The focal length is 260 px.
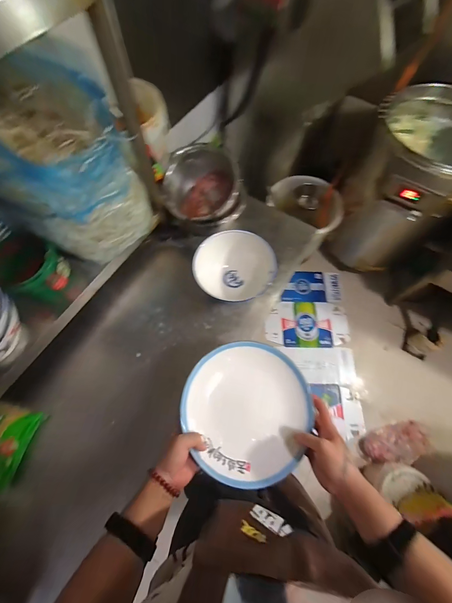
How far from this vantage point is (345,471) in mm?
397

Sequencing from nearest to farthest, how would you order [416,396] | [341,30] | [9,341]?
[9,341]
[341,30]
[416,396]

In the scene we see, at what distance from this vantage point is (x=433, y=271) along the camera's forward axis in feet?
4.239

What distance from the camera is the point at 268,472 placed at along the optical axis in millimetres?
463

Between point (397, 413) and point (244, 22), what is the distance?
198.9 centimetres

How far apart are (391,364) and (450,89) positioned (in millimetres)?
1286

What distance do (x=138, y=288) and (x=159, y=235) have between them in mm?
176

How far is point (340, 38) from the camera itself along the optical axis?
93.6cm

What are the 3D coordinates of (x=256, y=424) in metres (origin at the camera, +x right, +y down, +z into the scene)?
(0.057, 0.233, 0.490)

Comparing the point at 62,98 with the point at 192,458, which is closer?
the point at 192,458

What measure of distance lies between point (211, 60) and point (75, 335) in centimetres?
126.1

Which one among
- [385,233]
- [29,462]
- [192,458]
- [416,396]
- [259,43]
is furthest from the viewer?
[416,396]

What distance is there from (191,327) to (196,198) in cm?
40.3

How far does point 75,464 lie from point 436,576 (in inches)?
29.69

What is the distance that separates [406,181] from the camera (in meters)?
0.944

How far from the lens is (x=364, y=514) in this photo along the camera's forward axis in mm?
369

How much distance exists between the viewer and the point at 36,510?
2.017 ft

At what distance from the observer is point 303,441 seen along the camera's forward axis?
45.3cm

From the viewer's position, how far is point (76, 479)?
2.191 feet

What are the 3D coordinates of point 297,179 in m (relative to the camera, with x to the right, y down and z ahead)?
(0.364, -0.624, 1.326)

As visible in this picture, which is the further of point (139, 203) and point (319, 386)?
point (319, 386)

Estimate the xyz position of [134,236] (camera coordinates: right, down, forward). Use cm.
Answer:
(-23.1, -16.4, 66.0)

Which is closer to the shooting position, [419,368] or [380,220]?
[380,220]
